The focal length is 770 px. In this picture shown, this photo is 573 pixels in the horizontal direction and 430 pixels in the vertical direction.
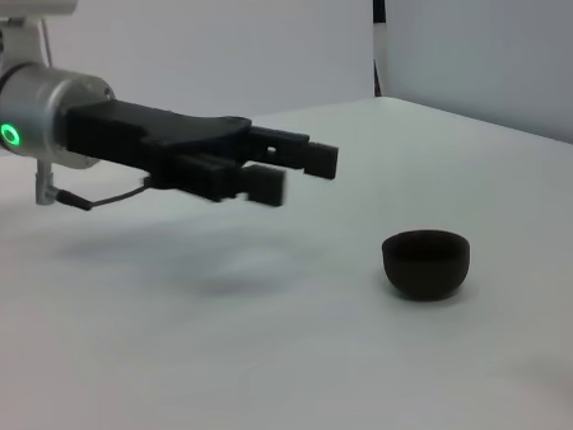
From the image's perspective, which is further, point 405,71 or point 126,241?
point 405,71

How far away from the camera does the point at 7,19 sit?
49.3 centimetres

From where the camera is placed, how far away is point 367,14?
0.962m

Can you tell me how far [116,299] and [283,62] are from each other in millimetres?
522

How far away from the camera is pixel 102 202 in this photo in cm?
64.8

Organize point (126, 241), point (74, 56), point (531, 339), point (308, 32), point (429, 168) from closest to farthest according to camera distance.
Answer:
point (531, 339) < point (126, 241) < point (429, 168) < point (74, 56) < point (308, 32)

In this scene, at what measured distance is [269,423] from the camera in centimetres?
35.3

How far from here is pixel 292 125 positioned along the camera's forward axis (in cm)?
89.6

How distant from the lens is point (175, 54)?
0.883m

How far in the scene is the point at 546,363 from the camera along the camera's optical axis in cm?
38.0

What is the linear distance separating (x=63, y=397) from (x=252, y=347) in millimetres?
97

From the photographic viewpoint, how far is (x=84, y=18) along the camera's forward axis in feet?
2.740

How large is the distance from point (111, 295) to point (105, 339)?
56 mm

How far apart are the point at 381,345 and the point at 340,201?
23.5 centimetres

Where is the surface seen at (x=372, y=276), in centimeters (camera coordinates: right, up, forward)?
(5.5, -3.9, 48.8)

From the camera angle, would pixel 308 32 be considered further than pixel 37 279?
Yes

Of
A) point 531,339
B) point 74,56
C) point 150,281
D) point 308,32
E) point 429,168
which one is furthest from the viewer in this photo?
point 308,32

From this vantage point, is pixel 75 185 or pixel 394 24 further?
pixel 394 24

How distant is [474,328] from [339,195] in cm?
24.9

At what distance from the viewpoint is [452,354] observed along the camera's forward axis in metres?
0.394

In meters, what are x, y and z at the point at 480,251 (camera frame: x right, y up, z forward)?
(0.130, -0.024, 0.513)

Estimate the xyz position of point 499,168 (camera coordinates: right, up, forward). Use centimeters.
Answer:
(19.2, 4.2, 68.6)

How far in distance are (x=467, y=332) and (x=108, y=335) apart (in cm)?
20.0
